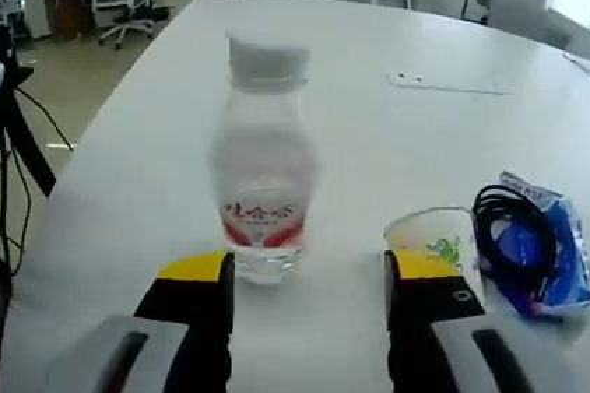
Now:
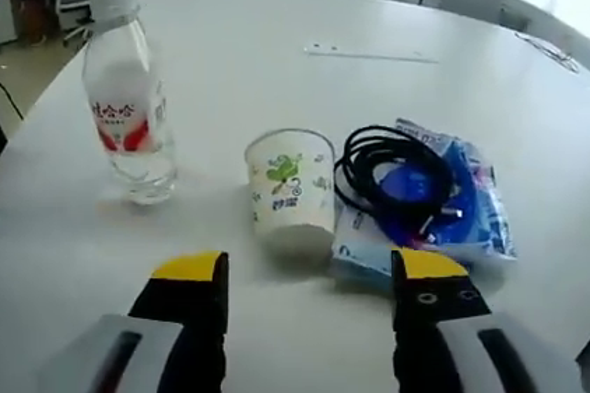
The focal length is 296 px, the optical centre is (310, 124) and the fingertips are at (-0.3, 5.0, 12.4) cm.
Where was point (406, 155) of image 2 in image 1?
[514, 212]
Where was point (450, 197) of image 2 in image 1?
[555, 257]
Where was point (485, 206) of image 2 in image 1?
[580, 262]
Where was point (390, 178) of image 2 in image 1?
[504, 236]
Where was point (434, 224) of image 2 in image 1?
[546, 285]
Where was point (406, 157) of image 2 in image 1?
[513, 213]
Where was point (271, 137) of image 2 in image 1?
[425, 216]
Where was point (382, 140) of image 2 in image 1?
[498, 198]
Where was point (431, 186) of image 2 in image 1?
[536, 243]
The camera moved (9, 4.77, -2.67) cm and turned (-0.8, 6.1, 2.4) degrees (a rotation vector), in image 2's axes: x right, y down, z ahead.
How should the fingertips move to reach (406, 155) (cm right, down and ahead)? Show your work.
Match in image 1: (514, 212)
Lens distortion: too large to triangulate
Estimated depth ≈ 29.3 cm
Right of the camera ≈ 9.9 cm
Down from the camera ≈ 3.2 cm
Offset = (right, down, depth) - fingertips = (9.9, 3.2, 29.3) - (-0.3, 5.0, 12.4) = (10.2, -1.8, 16.9) cm
Between the fingers? no
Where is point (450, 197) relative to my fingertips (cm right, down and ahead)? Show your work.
Match in image 1: (555, 257)
Lens distortion: too large to triangulate
Estimated depth ≈ 23.9 cm
Right of the camera ≈ 12.6 cm
Down from the camera ≈ 6.6 cm
Offset = (right, down, depth) - fingertips = (12.6, 6.6, 23.9) - (-0.3, 5.0, 12.4) = (12.9, 1.6, 11.5) cm
Between the fingers? no
